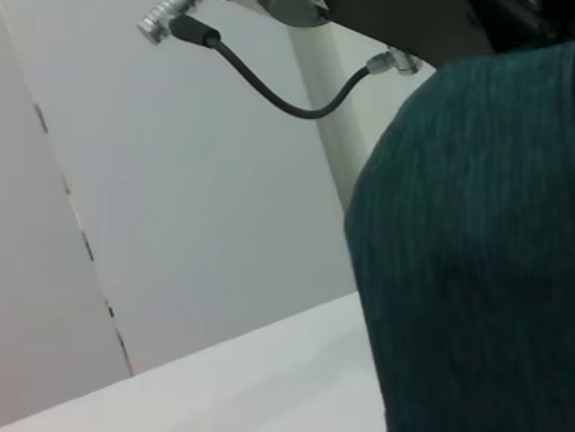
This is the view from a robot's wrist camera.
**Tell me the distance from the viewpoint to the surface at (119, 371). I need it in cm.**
About 133.4 cm.

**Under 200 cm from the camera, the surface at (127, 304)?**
Yes.

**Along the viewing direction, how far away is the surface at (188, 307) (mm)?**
About 1310 mm.

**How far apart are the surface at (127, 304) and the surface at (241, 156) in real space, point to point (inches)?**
About 10.2 in.

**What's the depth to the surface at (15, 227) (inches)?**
About 50.5 in.

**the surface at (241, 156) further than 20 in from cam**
Yes.

